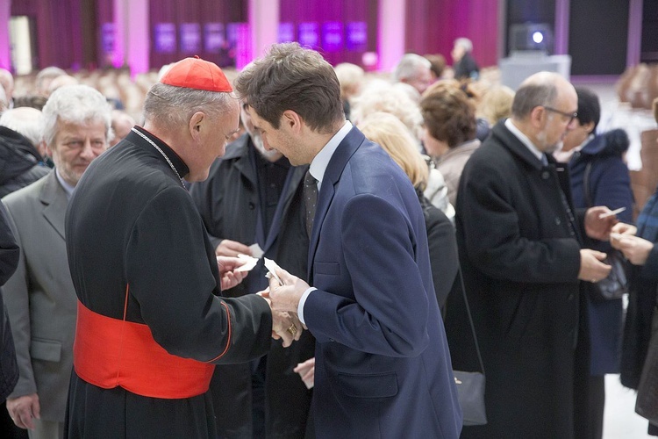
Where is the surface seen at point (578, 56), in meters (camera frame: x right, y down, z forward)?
(7.53, -4.91, 23.52)

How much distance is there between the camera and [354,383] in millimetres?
1818

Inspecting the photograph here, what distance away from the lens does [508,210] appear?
2883 millimetres

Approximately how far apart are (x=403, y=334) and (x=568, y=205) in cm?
161

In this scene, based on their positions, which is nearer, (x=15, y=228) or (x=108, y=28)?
(x=15, y=228)

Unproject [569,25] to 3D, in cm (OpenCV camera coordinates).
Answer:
(719, -580, 2328)

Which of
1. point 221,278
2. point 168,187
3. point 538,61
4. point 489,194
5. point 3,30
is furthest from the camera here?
point 3,30

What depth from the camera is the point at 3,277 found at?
2.17 m

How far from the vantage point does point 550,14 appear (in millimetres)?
23094

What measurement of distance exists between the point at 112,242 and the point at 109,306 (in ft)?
0.53

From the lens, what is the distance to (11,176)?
2920 millimetres

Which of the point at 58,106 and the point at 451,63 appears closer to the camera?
the point at 58,106

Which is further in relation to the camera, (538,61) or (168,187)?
(538,61)

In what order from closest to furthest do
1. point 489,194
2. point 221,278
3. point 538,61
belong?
point 221,278
point 489,194
point 538,61

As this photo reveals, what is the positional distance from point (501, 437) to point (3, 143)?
2.23 metres

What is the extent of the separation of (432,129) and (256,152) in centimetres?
113

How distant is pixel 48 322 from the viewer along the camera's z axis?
2.46m

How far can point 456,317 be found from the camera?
9.34ft

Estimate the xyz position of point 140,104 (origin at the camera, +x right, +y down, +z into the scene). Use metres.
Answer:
(-2.96, -1.82, 12.27)

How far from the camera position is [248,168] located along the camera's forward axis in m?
2.87

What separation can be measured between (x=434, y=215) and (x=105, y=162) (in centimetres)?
120

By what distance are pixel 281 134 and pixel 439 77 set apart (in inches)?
311

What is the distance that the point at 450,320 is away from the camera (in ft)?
9.38
